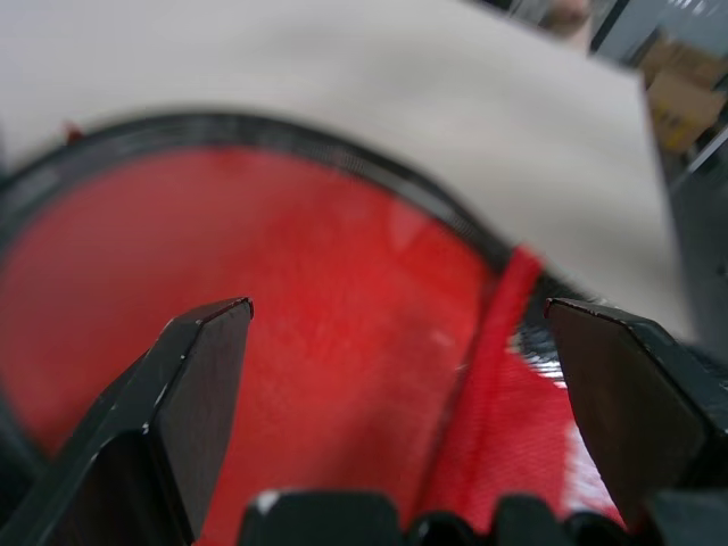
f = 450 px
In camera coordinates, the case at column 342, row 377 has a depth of 14.8 cm.
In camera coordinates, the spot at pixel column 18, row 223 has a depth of 14.8 cm.
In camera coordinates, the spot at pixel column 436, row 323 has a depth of 17.5 cm.
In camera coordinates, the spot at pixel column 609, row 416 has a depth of 7.7 cm.
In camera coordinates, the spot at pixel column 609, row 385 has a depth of 7.7 cm.
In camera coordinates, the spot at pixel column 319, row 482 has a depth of 12.3 cm.
